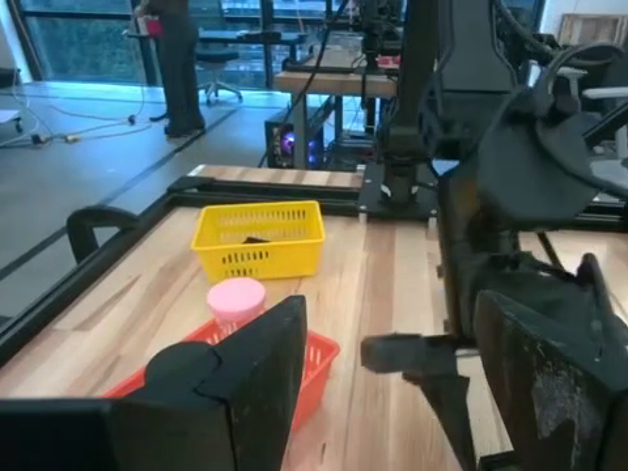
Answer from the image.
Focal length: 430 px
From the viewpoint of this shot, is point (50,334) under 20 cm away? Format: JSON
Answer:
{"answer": false}
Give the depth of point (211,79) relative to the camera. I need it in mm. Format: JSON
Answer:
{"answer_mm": 4585}
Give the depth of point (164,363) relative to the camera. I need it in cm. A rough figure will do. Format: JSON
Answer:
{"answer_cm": 27}
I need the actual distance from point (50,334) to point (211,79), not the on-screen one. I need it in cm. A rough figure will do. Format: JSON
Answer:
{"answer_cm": 455}
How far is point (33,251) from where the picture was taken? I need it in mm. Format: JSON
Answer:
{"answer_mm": 2229}
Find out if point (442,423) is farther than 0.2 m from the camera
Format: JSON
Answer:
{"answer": true}
